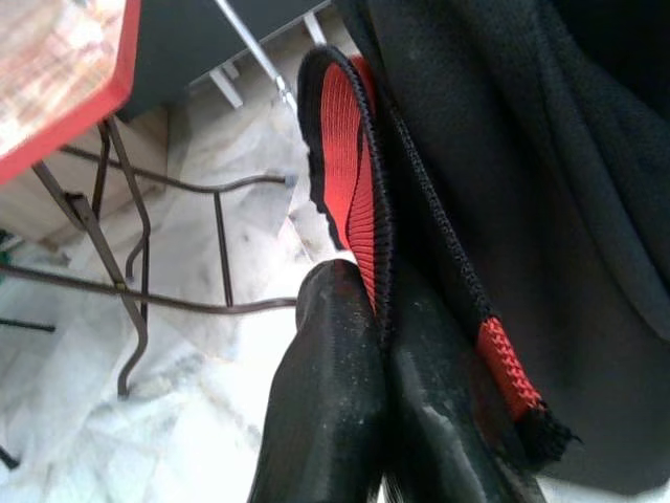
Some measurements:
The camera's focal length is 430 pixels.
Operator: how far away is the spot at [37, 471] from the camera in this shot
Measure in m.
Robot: Around 1.091m.
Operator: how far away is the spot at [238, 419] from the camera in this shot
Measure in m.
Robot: 0.948m or so.
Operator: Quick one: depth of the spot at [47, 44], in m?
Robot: It's 0.436m away.
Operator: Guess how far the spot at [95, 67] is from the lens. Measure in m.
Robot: Its depth is about 0.370m.
